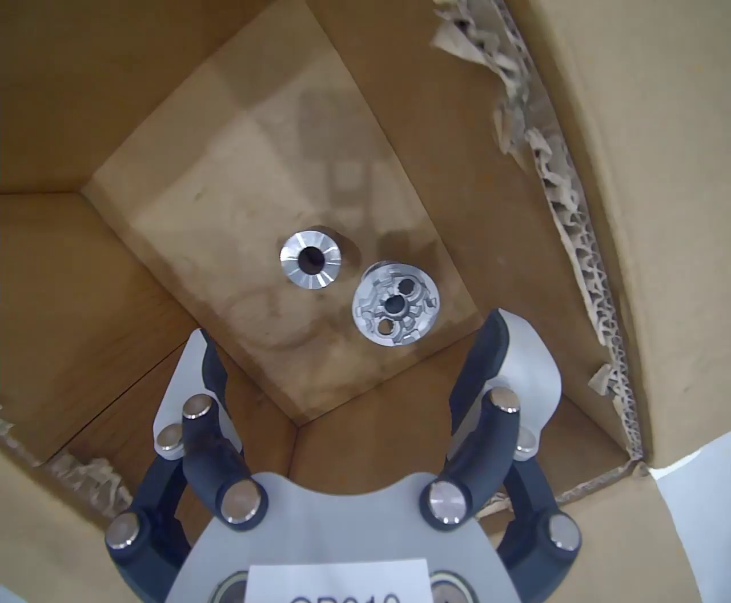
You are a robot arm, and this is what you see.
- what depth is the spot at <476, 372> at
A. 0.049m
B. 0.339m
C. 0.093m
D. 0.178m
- C
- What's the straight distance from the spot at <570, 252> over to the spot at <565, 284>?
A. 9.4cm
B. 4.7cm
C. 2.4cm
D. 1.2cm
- C
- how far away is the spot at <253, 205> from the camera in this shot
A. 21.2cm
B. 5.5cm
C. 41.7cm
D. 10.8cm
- A
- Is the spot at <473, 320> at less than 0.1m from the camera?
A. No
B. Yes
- A
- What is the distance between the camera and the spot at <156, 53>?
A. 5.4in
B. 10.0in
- A
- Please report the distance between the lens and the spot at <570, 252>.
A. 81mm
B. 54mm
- A
